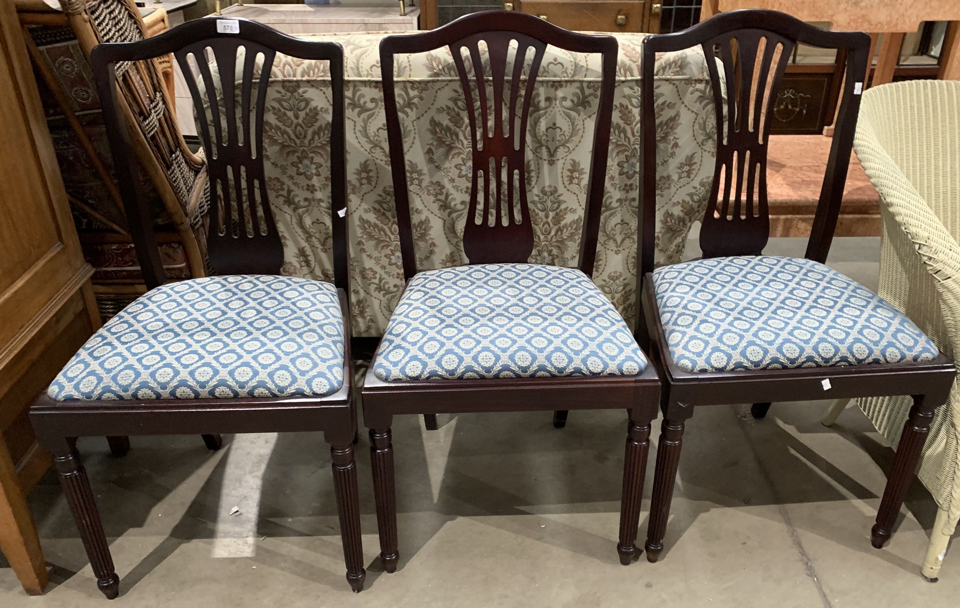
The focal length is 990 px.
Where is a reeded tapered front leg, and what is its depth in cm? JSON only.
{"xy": [86, 519], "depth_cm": 179.9}
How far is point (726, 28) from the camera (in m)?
1.94
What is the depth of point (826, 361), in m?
1.77
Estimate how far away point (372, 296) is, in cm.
241.6
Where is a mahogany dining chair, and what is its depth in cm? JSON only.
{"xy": [228, 311], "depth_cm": 185.0}
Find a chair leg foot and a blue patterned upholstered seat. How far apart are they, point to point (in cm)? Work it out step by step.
Chair leg foot: pixel (902, 470), depth ≈ 189.5 cm
Blue patterned upholstered seat: pixel (214, 344), depth ≈ 175.3 cm
Difference across the image ≈ 130.1 cm
Depth difference = 189.5 - 175.3 = 14.2 cm
Straight-line distance = sqrt(difference across the image^2 + depth difference^2) = sqrt(130.1^2 + 14.2^2) = 130.9 cm
